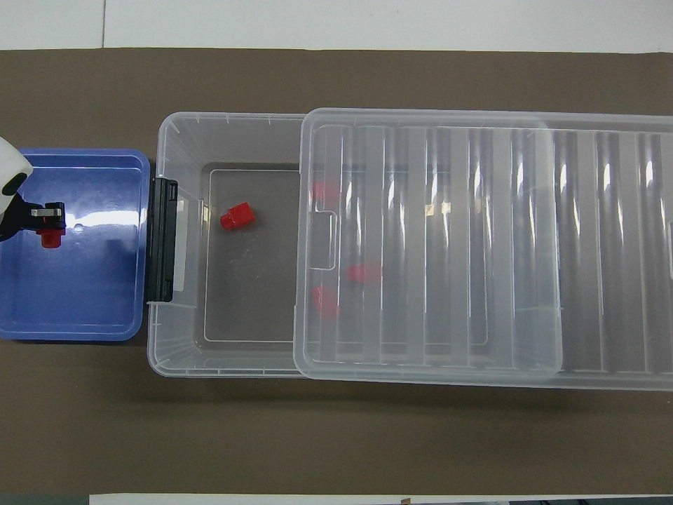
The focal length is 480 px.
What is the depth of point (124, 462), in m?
0.817
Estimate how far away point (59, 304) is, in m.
0.842
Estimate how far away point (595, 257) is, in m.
0.674
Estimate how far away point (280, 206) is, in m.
0.868
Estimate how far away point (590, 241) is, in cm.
67.9
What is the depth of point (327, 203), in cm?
69.4
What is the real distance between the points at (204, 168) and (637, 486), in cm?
92.7
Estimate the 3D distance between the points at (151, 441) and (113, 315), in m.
0.224
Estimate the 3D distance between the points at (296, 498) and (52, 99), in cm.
83.6
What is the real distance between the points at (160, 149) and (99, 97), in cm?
28.1
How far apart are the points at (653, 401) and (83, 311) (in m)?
1.001
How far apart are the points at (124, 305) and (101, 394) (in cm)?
15.6
